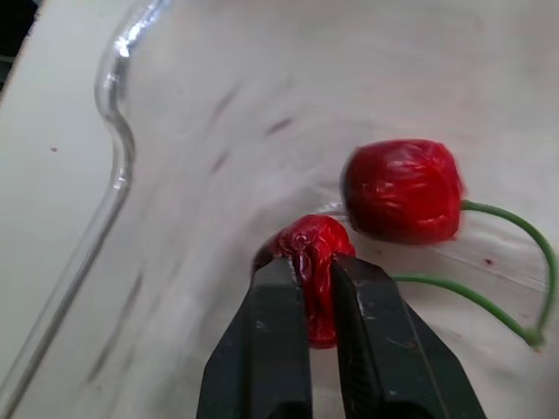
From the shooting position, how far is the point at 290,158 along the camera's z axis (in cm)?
13.2

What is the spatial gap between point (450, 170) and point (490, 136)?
3.3 centimetres

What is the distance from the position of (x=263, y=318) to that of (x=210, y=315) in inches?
2.05

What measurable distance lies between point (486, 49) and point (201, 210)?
104 millimetres

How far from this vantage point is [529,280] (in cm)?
11.7

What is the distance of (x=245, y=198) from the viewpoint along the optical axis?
12.9 cm

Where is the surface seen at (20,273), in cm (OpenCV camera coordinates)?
(-7.3, 1.8, 12.2)

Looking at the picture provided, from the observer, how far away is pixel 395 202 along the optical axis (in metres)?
0.10

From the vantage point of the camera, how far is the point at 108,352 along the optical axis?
11.2cm

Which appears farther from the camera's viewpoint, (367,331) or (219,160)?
(219,160)

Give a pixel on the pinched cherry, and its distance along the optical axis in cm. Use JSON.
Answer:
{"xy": [308, 259], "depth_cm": 10.1}

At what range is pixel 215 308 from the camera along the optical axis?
118mm

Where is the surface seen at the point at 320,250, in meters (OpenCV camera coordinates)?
(0.010, 0.010, 0.102)

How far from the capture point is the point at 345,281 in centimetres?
8.4

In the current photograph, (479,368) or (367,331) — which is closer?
(367,331)

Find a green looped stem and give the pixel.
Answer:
[538, 236]

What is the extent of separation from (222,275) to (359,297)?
5.6 cm

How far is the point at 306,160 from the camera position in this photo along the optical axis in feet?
0.43
